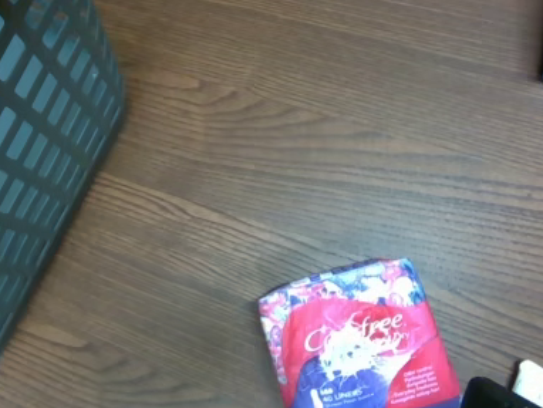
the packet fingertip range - 28.8 centimeters
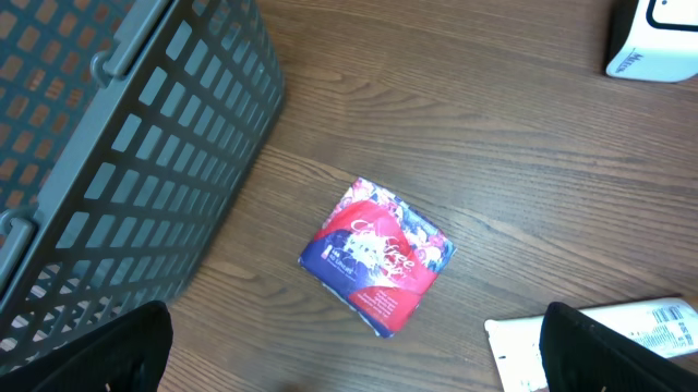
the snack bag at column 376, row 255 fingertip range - 27.7 centimeters
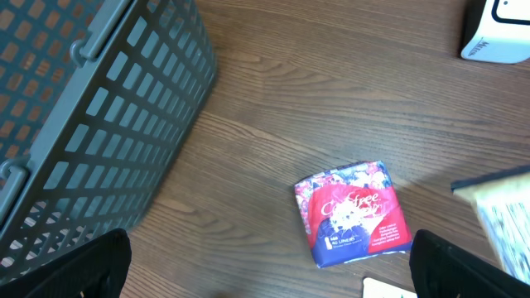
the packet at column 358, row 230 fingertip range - 28.9 centimeters
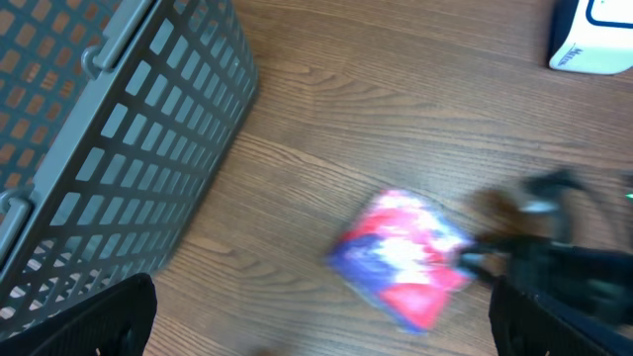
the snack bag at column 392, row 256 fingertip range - 28.6 centimeters
